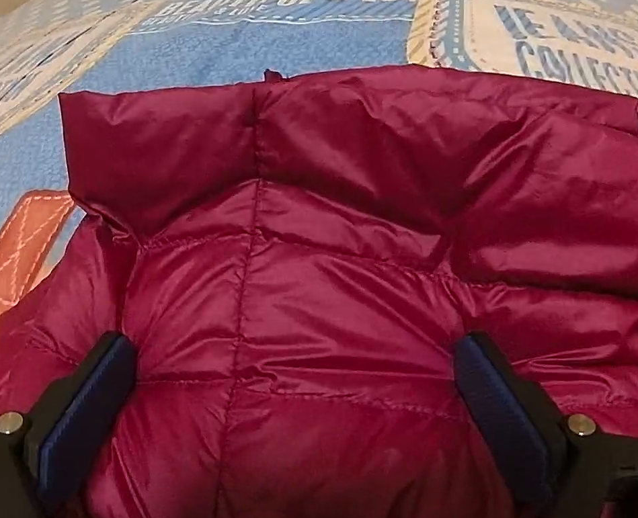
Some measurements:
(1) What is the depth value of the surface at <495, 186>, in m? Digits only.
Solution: 0.110
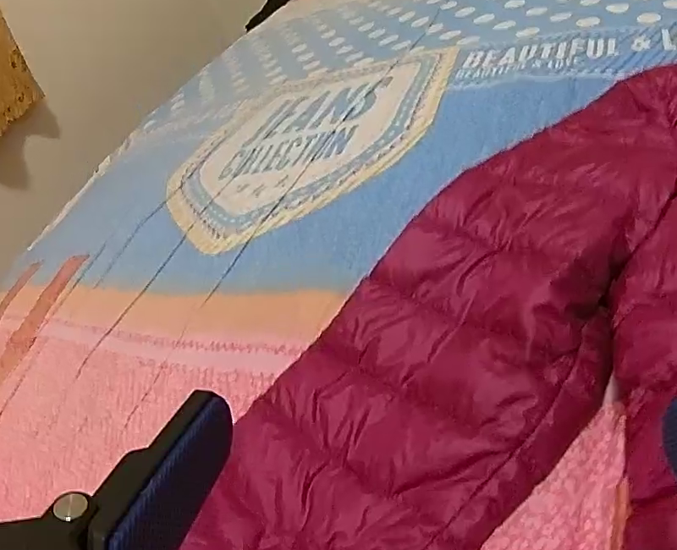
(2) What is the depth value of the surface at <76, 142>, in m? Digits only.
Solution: 1.503
